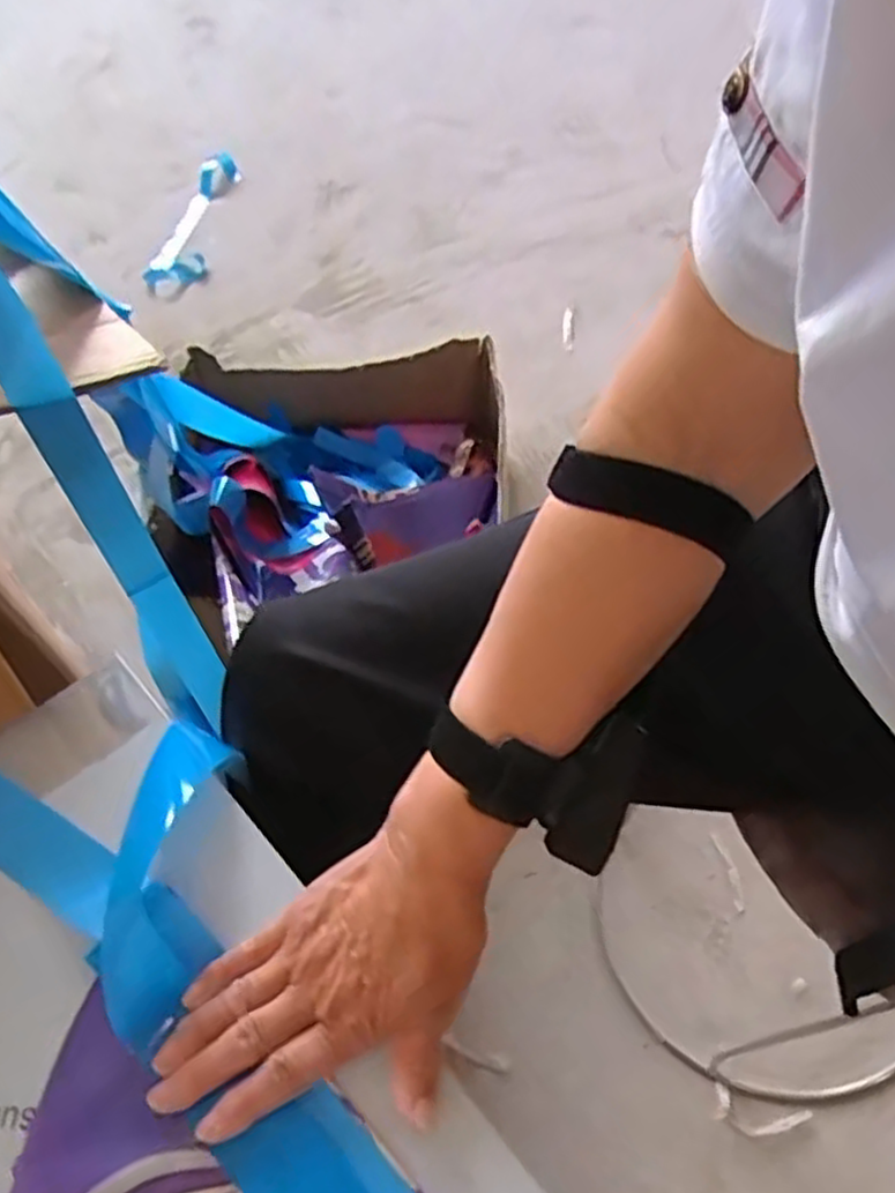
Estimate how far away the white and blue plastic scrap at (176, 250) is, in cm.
138.4
